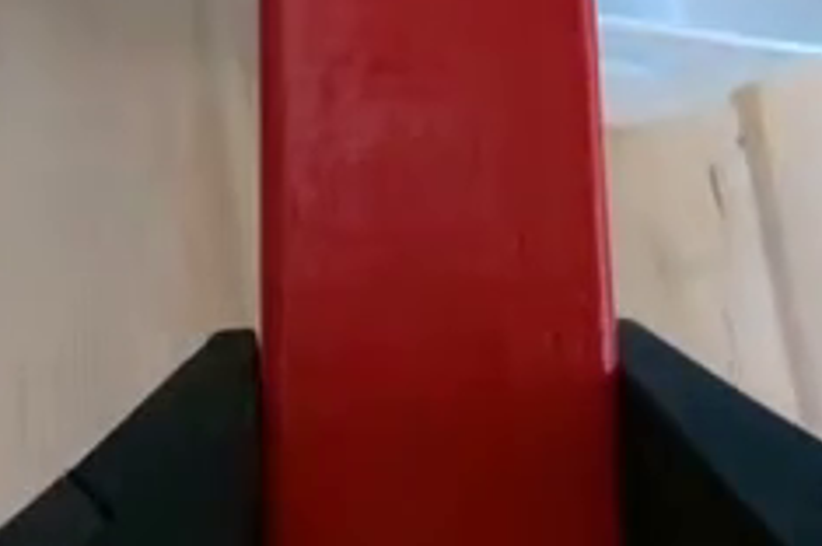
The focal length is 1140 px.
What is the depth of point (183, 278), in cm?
28.3
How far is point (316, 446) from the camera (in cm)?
9.2
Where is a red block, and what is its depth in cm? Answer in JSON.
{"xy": [435, 250], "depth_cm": 9.4}
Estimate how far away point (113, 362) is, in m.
0.274
